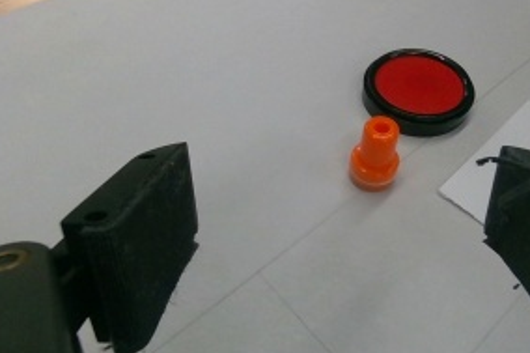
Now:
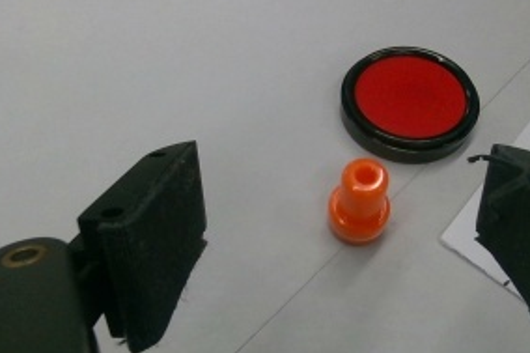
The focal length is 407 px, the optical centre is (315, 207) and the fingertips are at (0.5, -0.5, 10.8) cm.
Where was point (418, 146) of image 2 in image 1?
[424, 121]
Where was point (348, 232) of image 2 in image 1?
[364, 176]
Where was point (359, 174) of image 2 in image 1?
[377, 127]
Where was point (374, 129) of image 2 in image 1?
[389, 107]
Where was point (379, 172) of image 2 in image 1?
[392, 127]
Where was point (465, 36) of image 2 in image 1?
[467, 45]
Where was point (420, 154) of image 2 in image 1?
[425, 127]
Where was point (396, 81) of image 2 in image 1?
[408, 73]
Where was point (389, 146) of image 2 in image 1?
[401, 120]
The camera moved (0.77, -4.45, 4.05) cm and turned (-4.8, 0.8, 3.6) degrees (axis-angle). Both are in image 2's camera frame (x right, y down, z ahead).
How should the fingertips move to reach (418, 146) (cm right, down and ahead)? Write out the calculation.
Match in image 1: (424, 121)
Lens distortion: small
Without the rotation = (424, 121) rotated by (4.8, -0.8, -3.6) degrees = (413, 78)
Shift in y = 78 - 146 = -68 px
Pixels from centre = 78 - 207 = -129 px
Depth = (focal length * move down - pixels from centre * move ahead) / shift = (407 * (-4.45) - (-129) * 4.05) / (-68) = (-1811.15 - (-522.45)) / (-68) = -1288.7 / (-68) = 19.0 cm
Right of the camera = (x - centre x) * depth / focal length = (418 - 315) * 19.0 / 407 = 4.8 cm
Down from the camera = (y - centre y) * depth / focal length = (146 - 207) * 19.0 / 407 = -2.8 cm
From the fingertips = (right, down, depth) - fingertips = (4.8, -2.8, 19.0) - (0.5, -0.5, 10.8) = (4.3, -2.3, 8.2) cm
Between the fingers? no
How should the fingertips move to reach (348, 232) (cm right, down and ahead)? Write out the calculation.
Match in image 1: (364, 176)
Lens distortion: small
Without the rotation = (364, 176) rotated by (4.8, -0.8, -3.6) degrees = (356, 139)
Shift in y = 139 - 232 = -93 px
Pixels from centre = 139 - 207 = -68 px
Depth = (focal length * move down - pixels from centre * move ahead) / shift = (407 * (-4.45) - (-68) * 4.05) / (-93) = (-1811.15 - (-275.4)) / (-93) = -1535.75 / (-93) = 16.5 cm
Right of the camera = (x - centre x) * depth / focal length = (348 - 315) * 16.5 / 407 = 1.3 cm
Down from the camera = (y - centre y) * depth / focal length = (232 - 207) * 16.5 / 407 = 1.0 cm
From the fingertips = (right, down, depth) - fingertips = (1.3, 1.0, 16.5) - (0.5, -0.5, 10.8) = (0.8, 1.5, 5.7) cm
Between the fingers? no
